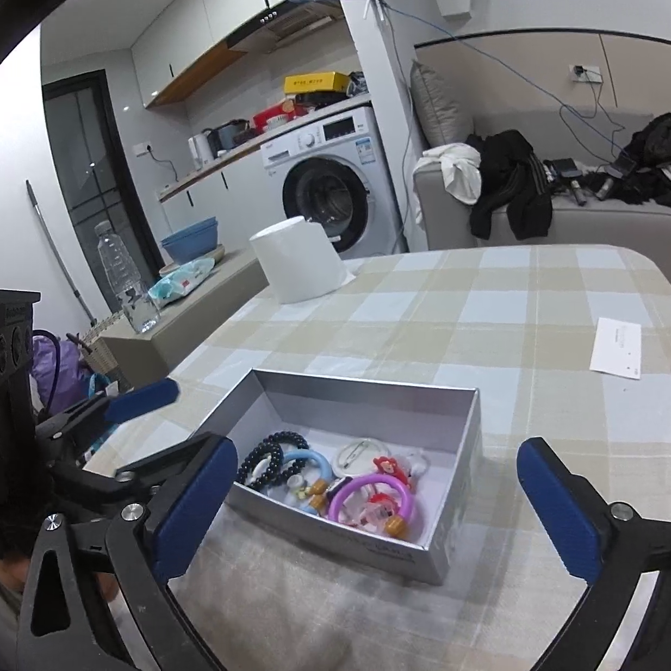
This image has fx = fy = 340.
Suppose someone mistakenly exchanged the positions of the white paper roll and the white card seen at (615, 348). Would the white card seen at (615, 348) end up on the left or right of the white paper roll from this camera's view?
left
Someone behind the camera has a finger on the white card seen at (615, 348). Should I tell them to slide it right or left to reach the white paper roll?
left
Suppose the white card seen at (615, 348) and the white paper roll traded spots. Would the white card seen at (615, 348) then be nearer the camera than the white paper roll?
no
